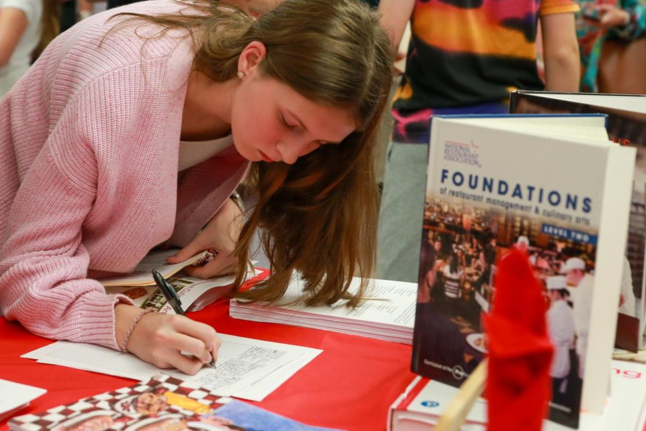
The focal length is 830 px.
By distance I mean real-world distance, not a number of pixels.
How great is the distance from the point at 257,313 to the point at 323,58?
0.38 m

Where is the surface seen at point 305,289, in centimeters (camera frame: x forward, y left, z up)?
(130, 3, -12)

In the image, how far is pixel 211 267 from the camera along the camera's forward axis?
1.36 meters

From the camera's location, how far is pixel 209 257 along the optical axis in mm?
1389

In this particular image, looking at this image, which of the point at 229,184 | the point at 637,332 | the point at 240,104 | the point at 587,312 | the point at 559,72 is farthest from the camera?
the point at 559,72

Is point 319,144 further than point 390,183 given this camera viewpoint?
No

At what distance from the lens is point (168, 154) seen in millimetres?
1184

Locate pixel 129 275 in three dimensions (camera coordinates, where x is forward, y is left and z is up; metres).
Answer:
(1.32, 0.30, -0.09)

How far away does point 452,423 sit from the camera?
2.03ft

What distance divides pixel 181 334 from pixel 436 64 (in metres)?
1.29

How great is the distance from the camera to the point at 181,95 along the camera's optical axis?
119 cm

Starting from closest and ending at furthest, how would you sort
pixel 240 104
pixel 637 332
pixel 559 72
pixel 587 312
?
pixel 587 312 → pixel 637 332 → pixel 240 104 → pixel 559 72

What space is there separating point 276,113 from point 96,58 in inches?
10.6

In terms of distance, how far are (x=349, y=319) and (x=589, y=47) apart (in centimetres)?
246

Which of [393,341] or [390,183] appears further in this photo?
[390,183]

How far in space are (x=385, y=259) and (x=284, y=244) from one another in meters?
1.06

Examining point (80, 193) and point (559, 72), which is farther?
point (559, 72)

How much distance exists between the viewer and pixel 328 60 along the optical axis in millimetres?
1151

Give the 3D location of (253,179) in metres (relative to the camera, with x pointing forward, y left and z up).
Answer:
(1.47, 0.12, 0.06)

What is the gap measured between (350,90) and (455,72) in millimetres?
985

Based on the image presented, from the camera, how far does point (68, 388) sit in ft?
3.16

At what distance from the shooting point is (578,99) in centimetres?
107

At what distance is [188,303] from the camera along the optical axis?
125 cm
